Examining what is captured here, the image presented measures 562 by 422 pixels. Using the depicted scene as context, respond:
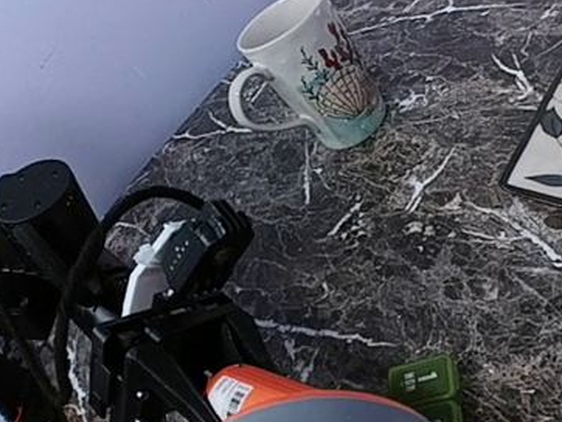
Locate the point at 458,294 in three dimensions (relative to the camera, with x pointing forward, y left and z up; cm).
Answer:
(33.7, -11.7, -5.6)

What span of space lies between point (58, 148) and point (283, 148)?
371 mm

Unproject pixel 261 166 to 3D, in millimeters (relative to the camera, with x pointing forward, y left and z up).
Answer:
(583, 21, 48)

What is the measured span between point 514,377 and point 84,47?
2.331 ft

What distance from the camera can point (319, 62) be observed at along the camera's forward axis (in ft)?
1.445

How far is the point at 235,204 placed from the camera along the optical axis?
0.566m

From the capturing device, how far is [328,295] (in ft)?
1.329

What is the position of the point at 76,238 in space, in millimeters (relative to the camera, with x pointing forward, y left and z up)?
(313, 126, -17)

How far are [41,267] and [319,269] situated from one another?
8.57 inches

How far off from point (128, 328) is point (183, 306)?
40 millimetres

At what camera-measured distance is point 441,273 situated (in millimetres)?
355

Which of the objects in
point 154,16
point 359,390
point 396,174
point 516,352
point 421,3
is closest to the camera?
point 516,352

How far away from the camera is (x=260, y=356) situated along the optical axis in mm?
311

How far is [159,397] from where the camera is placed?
0.275 m

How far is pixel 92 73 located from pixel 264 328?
51.6cm

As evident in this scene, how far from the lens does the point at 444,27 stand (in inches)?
21.71

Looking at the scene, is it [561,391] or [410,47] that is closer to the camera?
[561,391]

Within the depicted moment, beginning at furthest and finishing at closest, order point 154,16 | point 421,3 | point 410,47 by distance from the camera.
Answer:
point 154,16 > point 421,3 > point 410,47

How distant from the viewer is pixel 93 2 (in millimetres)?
724

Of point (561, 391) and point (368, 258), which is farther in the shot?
point (368, 258)

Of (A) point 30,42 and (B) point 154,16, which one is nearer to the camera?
(A) point 30,42

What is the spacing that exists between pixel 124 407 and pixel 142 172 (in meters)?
0.533

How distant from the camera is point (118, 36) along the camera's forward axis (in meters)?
0.758
